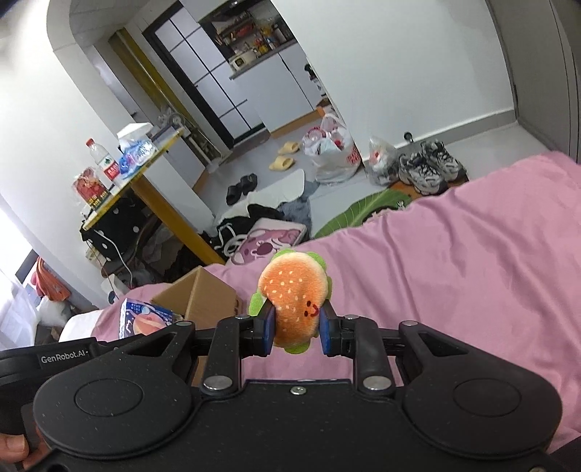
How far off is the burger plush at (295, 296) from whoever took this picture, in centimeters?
about 12.7 centimeters
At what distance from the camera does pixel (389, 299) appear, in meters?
about 0.286 meters
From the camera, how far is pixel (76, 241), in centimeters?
about 120.0 centimeters
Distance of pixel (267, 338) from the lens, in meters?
about 0.095 meters
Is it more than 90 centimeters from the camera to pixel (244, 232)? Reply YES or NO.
YES
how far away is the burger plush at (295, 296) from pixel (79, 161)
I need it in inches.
about 70.8 inches
